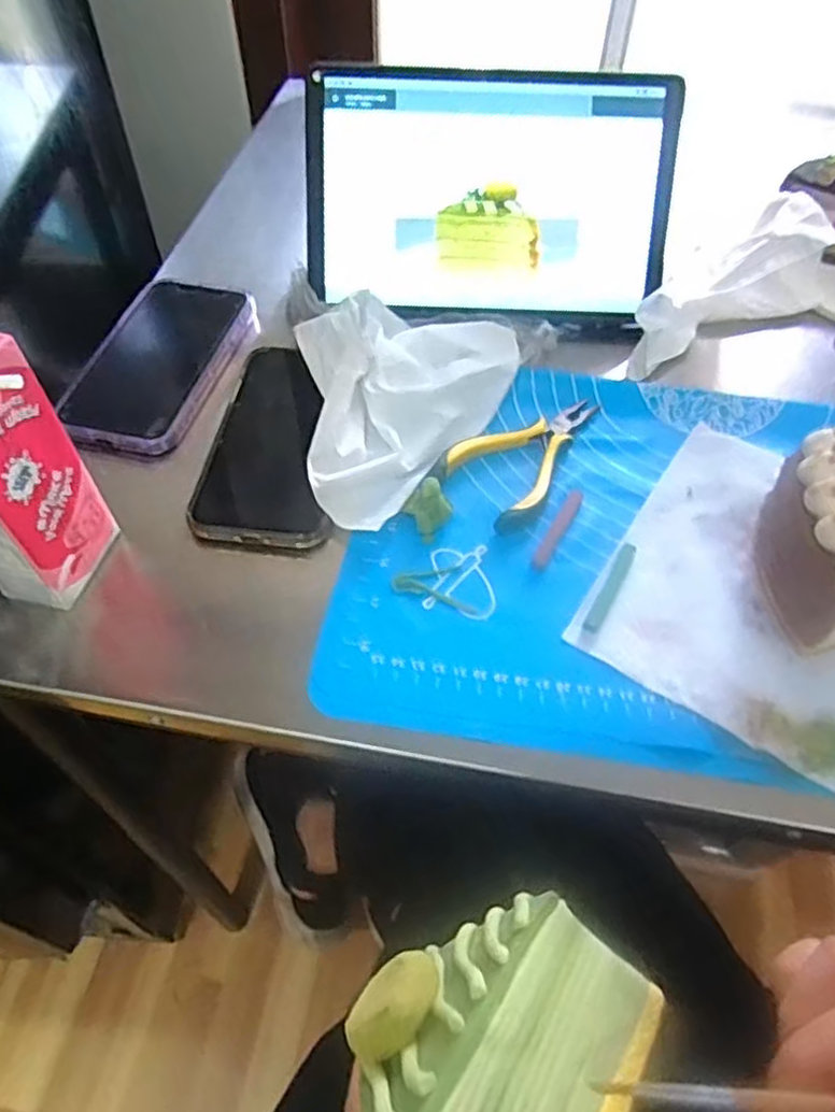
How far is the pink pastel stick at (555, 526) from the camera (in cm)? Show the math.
Edges: (580, 491), (534, 570)
Physical size: about 5.0 cm
Size in pixels = sqrt((580 - 534)^2 + (570 - 491)^2) = 91 px
Focal length: about 740 px
Depth = focal length * physical size / size in pixels = 740 * 5.0 / 91 = 40.7 cm
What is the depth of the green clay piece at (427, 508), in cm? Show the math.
Edges: (416, 488), (443, 528)
Physical size: about 2.6 cm
Size in pixels = sqrt((443 - 416)^2 + (528 - 488)^2) = 48 px
Depth = focal length * physical size / size in pixels = 740 * 2.6 / 48 = 40.1 cm
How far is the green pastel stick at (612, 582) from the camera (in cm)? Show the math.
Edges: (631, 543), (588, 633)
Physical size: about 5.2 cm
Size in pixels = sqrt((631 - 588)^2 + (633 - 543)^2) = 100 px
Depth = focal length * physical size / size in pixels = 740 * 5.2 / 100 = 38.5 cm
